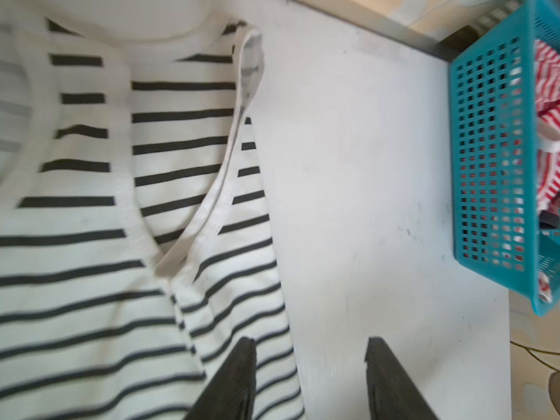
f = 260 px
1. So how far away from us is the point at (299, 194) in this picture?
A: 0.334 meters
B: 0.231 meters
B
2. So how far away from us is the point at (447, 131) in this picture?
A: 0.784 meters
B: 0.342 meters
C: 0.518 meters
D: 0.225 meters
B
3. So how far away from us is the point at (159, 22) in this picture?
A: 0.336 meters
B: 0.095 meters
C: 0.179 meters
C
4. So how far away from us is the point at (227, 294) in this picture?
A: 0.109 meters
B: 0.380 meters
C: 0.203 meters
C
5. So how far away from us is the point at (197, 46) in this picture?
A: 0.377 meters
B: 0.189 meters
B
